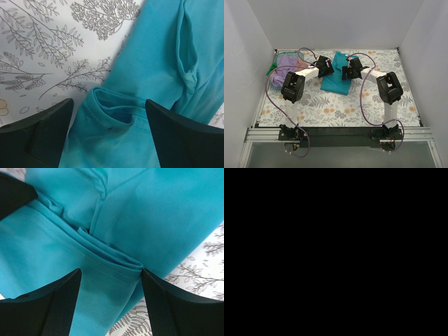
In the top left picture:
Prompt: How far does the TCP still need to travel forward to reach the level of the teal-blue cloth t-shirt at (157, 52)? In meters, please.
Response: 0.052 m.

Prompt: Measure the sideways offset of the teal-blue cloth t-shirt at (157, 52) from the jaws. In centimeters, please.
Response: 5.9 cm to the right.

